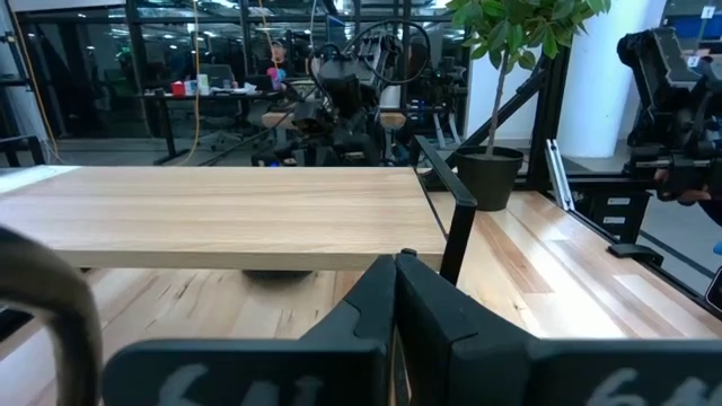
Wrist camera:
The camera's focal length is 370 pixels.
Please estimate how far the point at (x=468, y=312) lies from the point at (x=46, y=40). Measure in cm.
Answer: 447.1 centimeters
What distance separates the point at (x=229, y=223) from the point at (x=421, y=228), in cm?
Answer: 12.0 centimeters
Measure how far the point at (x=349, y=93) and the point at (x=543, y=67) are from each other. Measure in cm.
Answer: 36.6 centimeters
